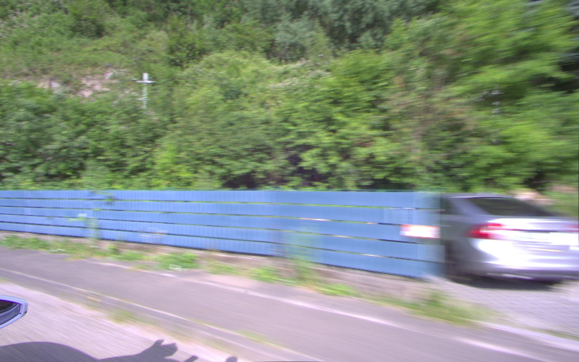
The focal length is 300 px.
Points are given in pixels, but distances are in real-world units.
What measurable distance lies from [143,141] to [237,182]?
4.36 meters

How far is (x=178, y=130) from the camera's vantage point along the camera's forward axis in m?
12.0

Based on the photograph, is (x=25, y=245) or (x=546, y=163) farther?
(x=546, y=163)

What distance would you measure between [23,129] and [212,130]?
5871mm

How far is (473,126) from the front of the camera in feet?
28.9

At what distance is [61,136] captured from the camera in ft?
34.0

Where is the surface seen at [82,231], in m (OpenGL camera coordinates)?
(-4.58, -0.96, -6.54)

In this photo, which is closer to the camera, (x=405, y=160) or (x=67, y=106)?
(x=405, y=160)

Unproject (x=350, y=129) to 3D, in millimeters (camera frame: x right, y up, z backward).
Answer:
(2061, 1881, -10127)

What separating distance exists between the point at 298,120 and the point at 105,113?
8.54 m

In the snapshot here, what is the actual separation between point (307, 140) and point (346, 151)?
1600 millimetres

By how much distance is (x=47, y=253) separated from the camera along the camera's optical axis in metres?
6.21

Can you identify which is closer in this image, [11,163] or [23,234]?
[23,234]

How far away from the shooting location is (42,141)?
33.2 feet

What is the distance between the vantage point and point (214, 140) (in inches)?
448

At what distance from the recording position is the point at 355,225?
3.92 meters

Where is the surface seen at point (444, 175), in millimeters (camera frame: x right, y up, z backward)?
(5940, 406, -11359)

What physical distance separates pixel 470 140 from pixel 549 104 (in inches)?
113

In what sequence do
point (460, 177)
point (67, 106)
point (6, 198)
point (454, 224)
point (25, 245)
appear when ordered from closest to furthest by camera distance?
1. point (454, 224)
2. point (25, 245)
3. point (6, 198)
4. point (460, 177)
5. point (67, 106)

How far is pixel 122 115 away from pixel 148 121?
3.61 feet

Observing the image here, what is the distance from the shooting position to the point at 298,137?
11.1m

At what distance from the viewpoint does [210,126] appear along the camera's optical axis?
1189cm

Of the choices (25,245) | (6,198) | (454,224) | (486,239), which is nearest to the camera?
(486,239)
